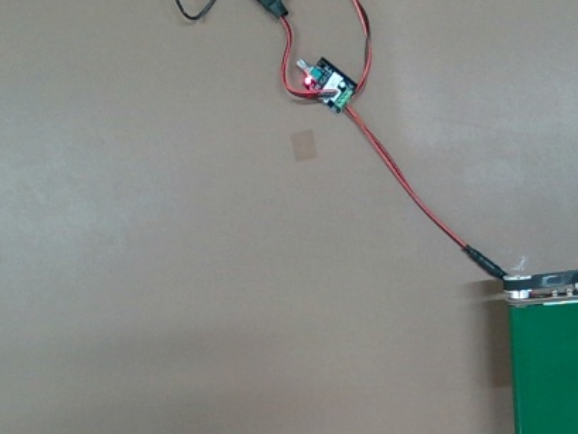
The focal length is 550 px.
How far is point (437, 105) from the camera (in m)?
0.562
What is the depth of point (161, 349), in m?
0.609
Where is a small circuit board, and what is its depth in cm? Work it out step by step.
Location: (324, 75)
Opposite edges: (300, 61), (348, 99)
Span in pixels = sqrt((348 - 300)**2 + (99 - 61)**2) = 61 px
Real span ~ 6.3 cm
Distance from the camera = focal length * real span / span in pixels = 550 * 6.3 / 61 = 56.8 cm
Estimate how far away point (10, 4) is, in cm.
57.0
